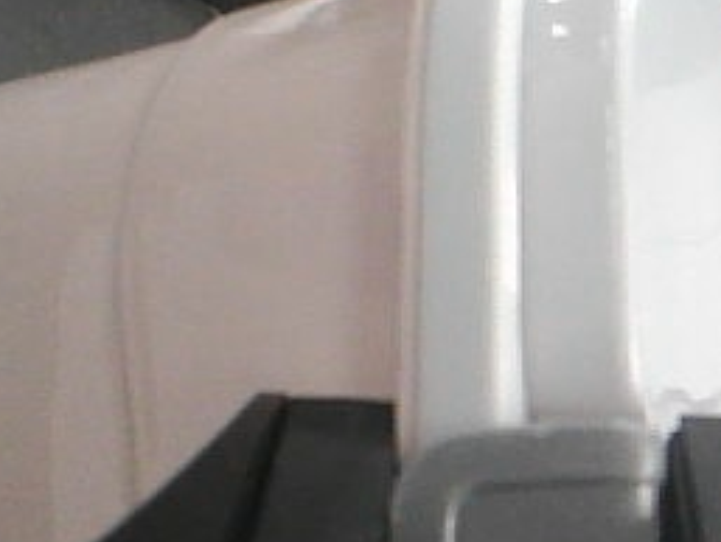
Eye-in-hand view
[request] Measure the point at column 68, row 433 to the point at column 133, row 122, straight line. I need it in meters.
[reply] 0.037 meters
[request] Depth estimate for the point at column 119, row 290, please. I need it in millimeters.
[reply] 160 millimeters
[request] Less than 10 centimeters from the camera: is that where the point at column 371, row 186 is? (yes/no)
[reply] no
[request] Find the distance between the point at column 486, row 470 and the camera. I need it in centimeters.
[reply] 10.3 centimeters
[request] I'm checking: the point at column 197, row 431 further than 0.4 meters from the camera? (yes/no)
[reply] no
